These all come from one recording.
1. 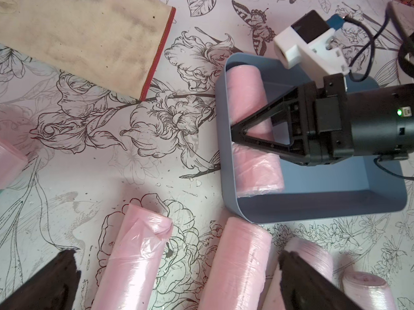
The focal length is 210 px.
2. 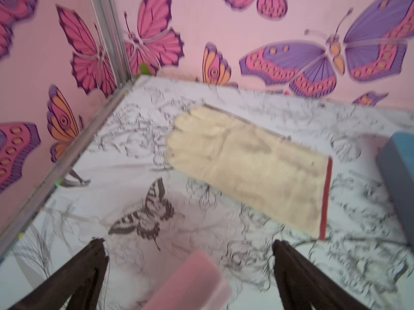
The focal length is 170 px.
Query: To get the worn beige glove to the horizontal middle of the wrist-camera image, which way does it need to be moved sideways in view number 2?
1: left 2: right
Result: 1
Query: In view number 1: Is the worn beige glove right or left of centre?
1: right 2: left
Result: 2
